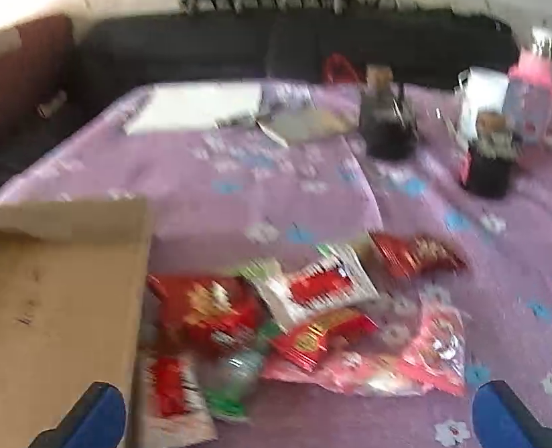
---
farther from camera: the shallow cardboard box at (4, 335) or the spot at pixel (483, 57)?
spot at pixel (483, 57)
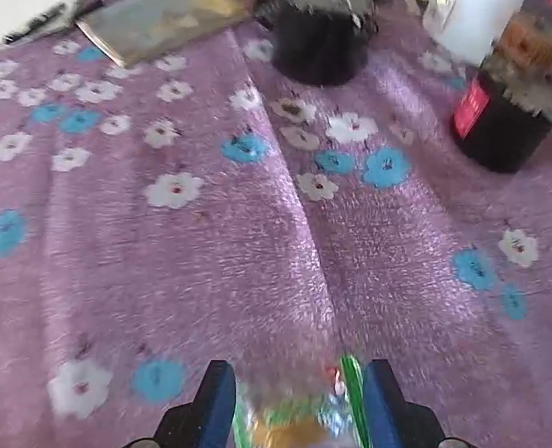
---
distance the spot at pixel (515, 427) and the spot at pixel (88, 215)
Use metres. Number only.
0.220
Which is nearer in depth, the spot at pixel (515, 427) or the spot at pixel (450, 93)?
spot at pixel (515, 427)
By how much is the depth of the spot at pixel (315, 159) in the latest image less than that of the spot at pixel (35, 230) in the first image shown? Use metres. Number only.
0.107
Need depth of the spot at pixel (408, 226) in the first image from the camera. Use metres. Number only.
0.361
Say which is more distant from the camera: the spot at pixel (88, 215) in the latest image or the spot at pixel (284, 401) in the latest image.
spot at pixel (88, 215) in the latest image
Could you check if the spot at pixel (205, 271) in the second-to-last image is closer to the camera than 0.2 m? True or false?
false
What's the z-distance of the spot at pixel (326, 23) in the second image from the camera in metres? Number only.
0.217
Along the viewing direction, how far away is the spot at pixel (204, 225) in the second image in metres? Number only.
0.183
